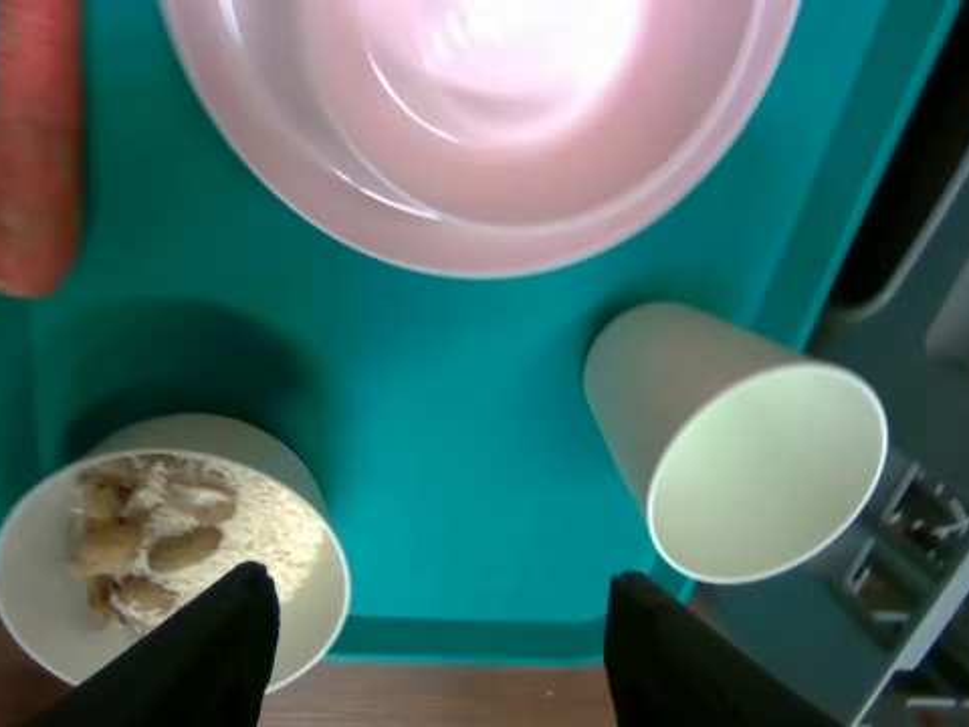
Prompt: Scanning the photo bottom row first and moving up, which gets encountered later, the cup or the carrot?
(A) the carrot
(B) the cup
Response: A

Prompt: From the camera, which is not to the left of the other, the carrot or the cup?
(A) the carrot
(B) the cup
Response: B

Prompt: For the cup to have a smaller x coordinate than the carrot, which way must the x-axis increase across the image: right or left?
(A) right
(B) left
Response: B

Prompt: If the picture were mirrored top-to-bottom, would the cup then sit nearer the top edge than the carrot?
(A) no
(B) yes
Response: B

